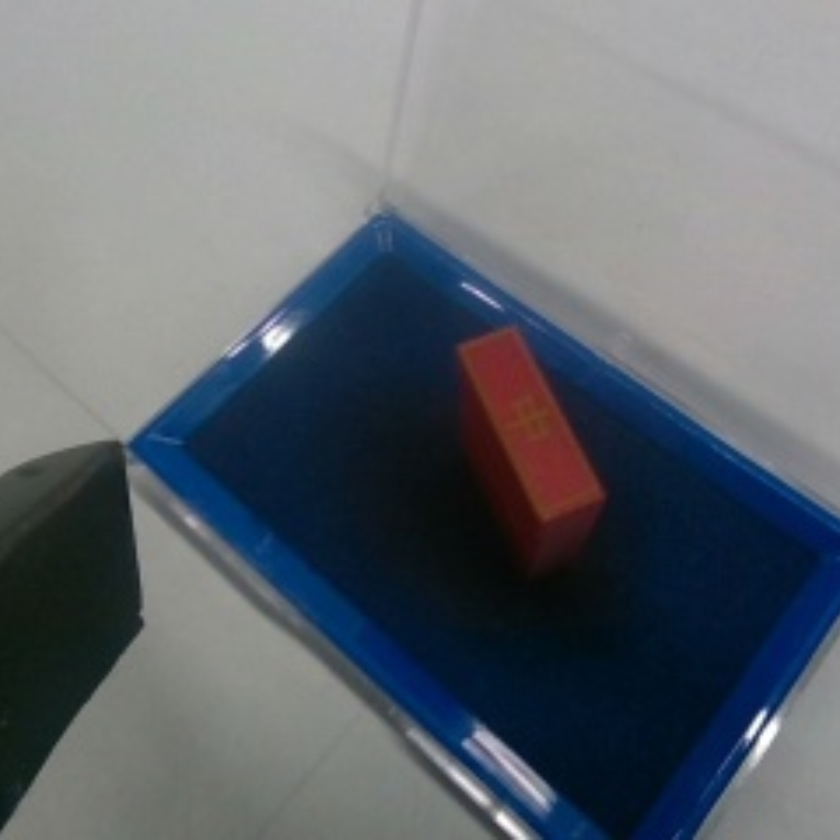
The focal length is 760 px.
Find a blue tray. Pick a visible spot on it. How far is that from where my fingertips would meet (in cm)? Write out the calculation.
Where the fingertips would meet: pixel (499, 463), depth: about 11.2 cm
Blue tray: pixel (596, 680), depth: about 14.0 cm
Ahead = object depth - fingertip depth = 14.0 - 11.2 = 2.8 cm
Right of the fingertips: about 2.0 cm
Down from the fingertips: about 4.2 cm
Straight-line distance = sqrt(ahead^2 + right^2 + down^2) = sqrt(2.8^2 + 2.0^2 + 4.2^2) = 5.4 cm
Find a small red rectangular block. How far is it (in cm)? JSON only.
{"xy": [526, 453], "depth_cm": 11.4}
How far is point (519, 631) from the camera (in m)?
0.14
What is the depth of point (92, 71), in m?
0.24
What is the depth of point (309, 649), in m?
0.16
